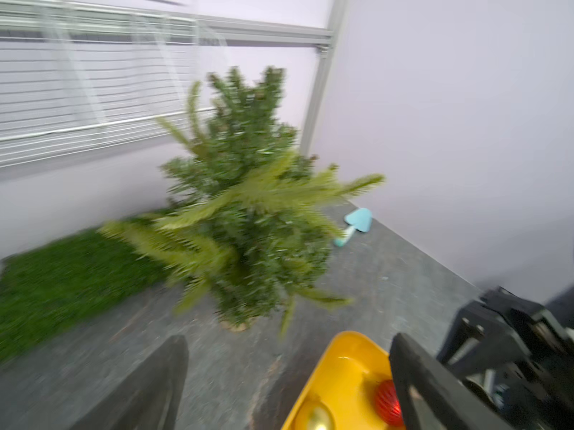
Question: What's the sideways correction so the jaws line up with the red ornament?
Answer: Right by 15.9 cm

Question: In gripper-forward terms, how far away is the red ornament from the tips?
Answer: About 14.3 cm

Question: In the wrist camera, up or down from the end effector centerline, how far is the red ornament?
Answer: Down by 32.9 cm

